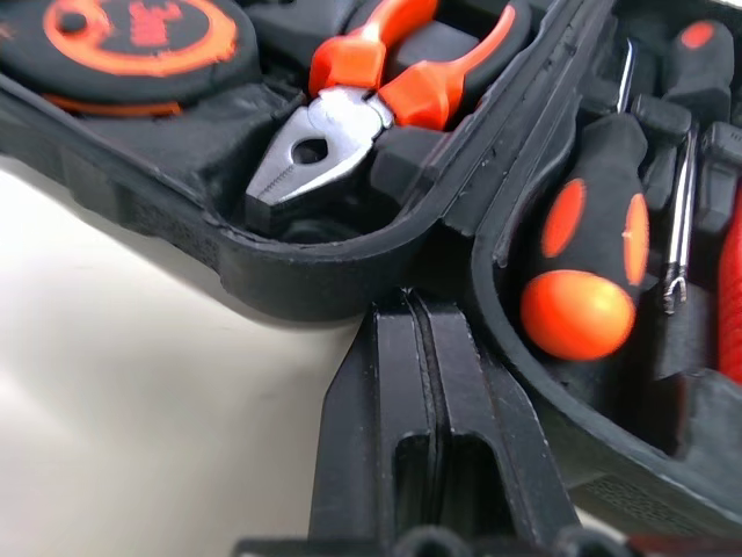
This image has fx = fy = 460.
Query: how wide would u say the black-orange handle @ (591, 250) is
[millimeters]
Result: Around 23 mm
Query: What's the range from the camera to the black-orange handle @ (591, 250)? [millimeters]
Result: Around 96 mm
